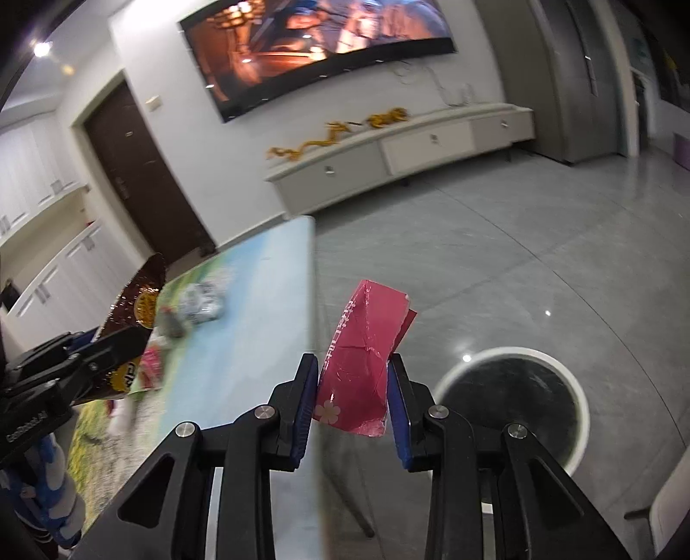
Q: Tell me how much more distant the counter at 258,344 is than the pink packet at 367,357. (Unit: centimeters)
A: 15.1
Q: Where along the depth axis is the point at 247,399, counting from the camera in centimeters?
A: 21.3
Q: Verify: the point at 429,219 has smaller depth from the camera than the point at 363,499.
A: nope
